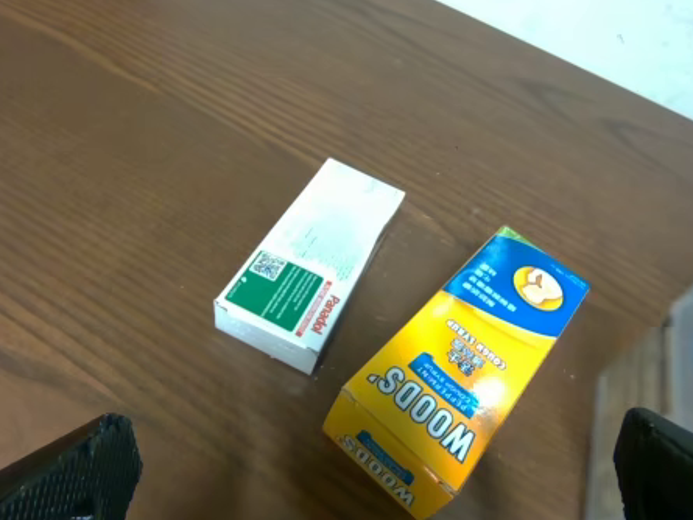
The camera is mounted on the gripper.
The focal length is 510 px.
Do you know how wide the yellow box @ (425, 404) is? 5.4 cm
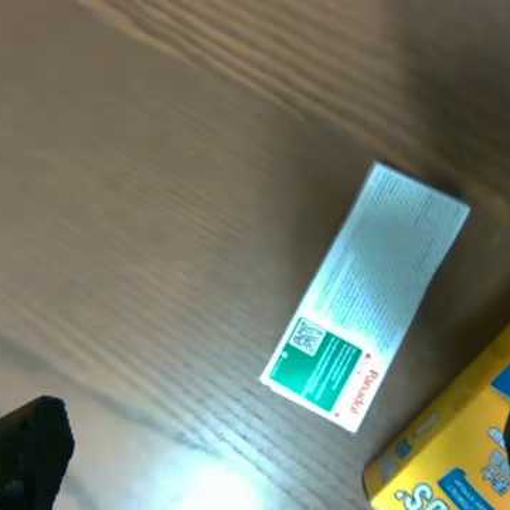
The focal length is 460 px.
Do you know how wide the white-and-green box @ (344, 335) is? 4.9 cm
